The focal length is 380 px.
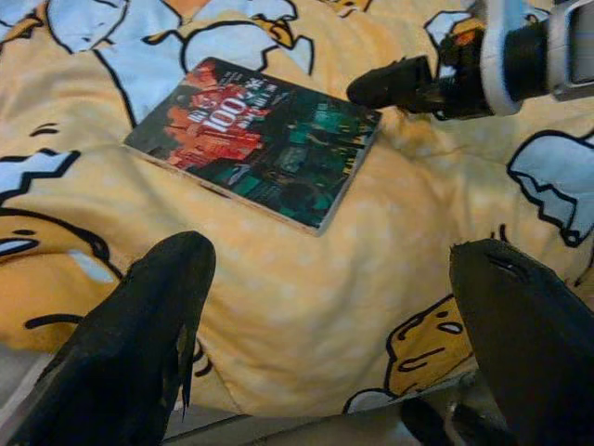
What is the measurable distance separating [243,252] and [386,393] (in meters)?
0.213

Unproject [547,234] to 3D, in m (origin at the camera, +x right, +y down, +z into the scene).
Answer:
(0.239, 0.012, 0.368)

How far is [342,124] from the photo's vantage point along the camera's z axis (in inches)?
13.90

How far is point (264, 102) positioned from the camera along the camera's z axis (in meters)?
0.367

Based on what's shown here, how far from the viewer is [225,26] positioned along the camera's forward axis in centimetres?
42.2

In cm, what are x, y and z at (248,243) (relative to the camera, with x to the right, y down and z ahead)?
(-4.2, 1.7, 29.4)

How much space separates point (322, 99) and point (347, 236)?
14.6 cm

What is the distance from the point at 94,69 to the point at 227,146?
0.163 metres

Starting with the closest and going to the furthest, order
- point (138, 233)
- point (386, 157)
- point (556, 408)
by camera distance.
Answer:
1. point (556, 408)
2. point (138, 233)
3. point (386, 157)

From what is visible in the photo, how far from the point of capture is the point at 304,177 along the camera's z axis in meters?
0.323

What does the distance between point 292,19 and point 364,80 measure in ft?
0.714

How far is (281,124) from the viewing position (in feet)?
1.159

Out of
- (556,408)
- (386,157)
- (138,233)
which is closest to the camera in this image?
(556,408)

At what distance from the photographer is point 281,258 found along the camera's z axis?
29.3 cm

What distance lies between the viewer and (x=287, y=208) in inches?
12.06

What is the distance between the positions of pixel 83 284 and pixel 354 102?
0.867ft

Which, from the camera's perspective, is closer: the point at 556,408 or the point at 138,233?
the point at 556,408

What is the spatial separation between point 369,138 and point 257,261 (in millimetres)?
153

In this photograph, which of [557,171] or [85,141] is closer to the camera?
[85,141]

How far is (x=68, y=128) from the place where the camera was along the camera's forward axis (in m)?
0.311

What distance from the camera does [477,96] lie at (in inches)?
9.92

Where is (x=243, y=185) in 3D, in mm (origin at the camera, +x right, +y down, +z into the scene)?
(-50, -31, 317)

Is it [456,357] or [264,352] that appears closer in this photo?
[264,352]
